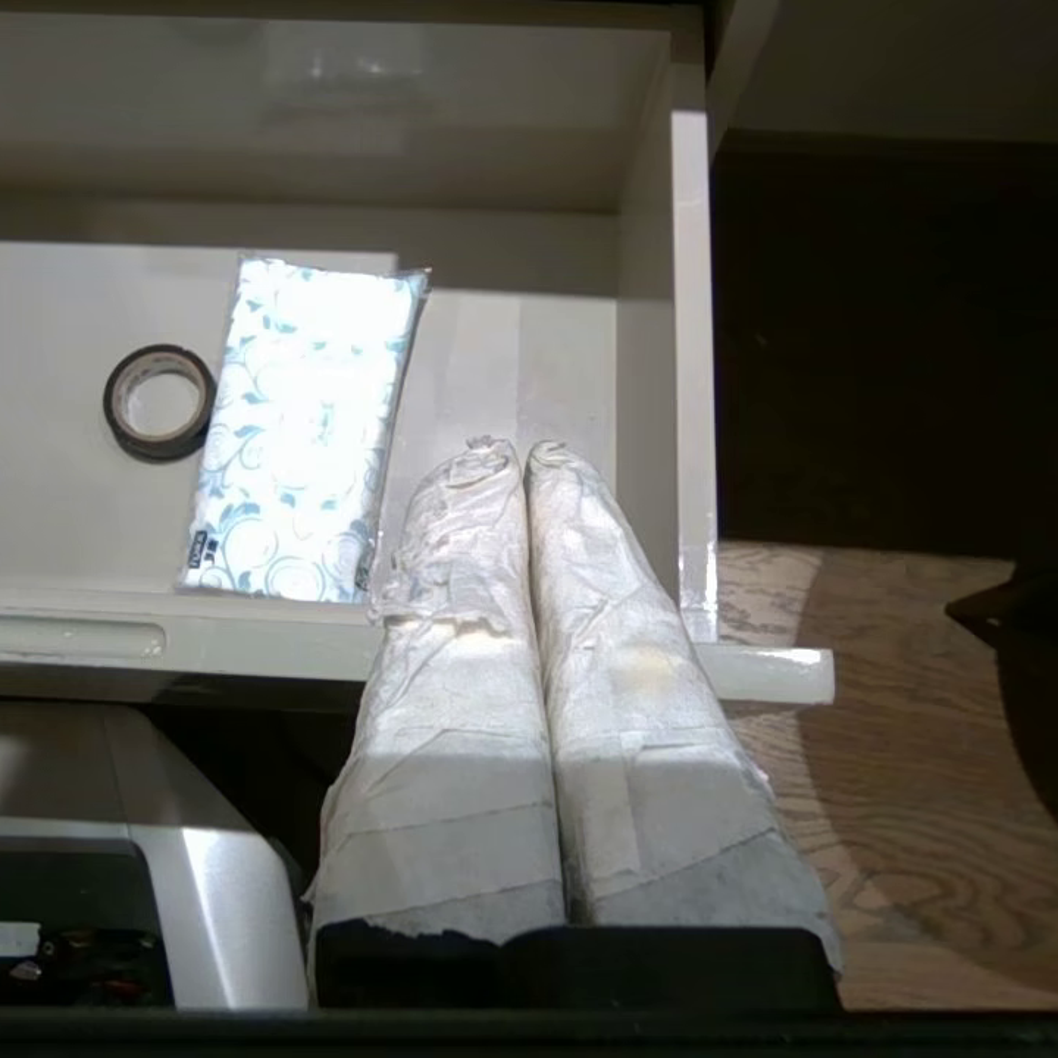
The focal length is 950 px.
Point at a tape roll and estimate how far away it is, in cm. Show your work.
Position in the image: (156, 362)
Edges: (144, 461), (170, 346)
Size in the image = sqrt((170 - 144)^2 + (461 - 346)^2) = 118 px
Actual size ≈ 7.0 cm
Depth = focal length * actual size / size in the image = 950 * 7.0 / 118 = 56.4 cm
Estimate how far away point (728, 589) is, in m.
0.91
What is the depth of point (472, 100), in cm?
48.2
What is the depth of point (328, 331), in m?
0.53
